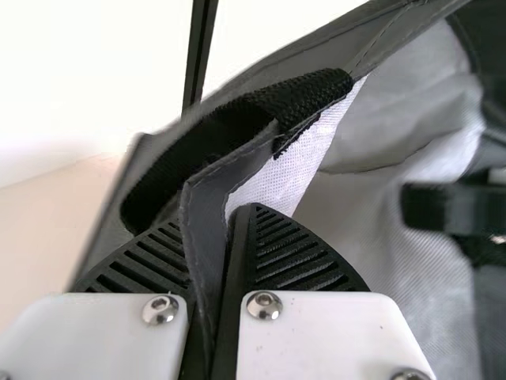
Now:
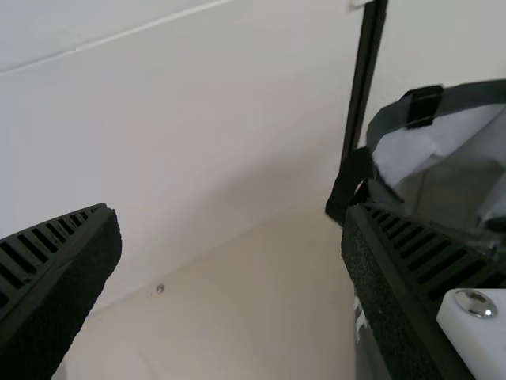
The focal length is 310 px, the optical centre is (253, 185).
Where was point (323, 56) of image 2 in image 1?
out of view
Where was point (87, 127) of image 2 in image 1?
out of view
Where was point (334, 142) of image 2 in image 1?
[177, 79]
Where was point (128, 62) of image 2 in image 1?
out of view
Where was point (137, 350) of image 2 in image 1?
out of view
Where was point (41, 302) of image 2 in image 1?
on the gripper
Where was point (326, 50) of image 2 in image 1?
out of view
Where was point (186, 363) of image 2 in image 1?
out of view
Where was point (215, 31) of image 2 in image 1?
out of view
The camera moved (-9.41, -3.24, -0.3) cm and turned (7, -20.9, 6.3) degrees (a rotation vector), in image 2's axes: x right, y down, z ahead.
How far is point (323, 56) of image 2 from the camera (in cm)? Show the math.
In image 1: out of view, so can't triangulate
Estimated depth ≈ 41.2 cm
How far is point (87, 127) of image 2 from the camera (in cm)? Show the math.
In image 1: out of view, so can't triangulate
Estimated depth ≈ 31.5 cm
